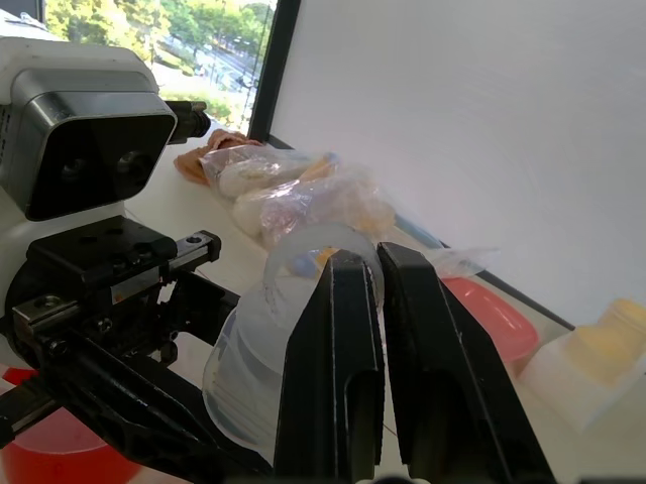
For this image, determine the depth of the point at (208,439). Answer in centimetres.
Approximately 9.2 centimetres.
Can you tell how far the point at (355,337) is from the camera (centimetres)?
Approximately 6.3 centimetres.
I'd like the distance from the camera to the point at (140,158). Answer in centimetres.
Approximately 12.3 centimetres.
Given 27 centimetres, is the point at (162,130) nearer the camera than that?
Yes.
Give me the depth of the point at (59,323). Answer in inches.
Approximately 4.5 inches.
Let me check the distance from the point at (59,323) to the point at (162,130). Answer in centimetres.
Approximately 6.4 centimetres.
